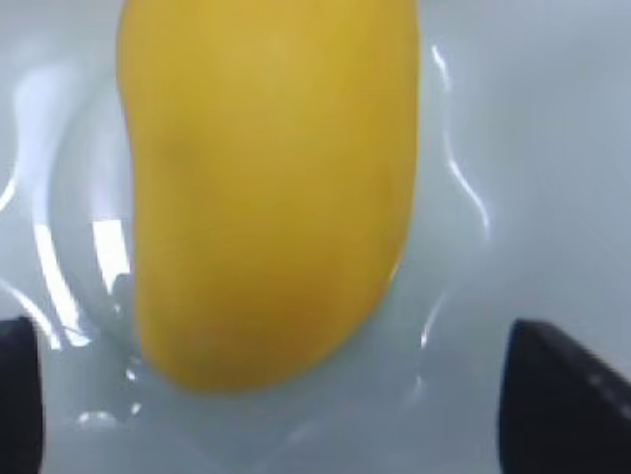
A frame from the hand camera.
Which is the more distant of pixel (16, 63) and pixel (203, 80)? -> Pixel (16, 63)
Could you estimate how far the mango at pixel (268, 120) is from the camera? I need it in cm. -> Approximately 15.2 cm
Which is at less depth: pixel (387, 2) or pixel (161, 386)? -> Pixel (387, 2)
Let me know the depth of pixel (311, 154). I need it in cm. -> Approximately 15.4 cm
I'd like to know the distance between pixel (161, 386) and the mango at pixel (268, 120). I need it in cm. -> Approximately 7.7 cm
How far does the camera sit from pixel (606, 336)? I need it in cm. -> Approximately 21.5 cm
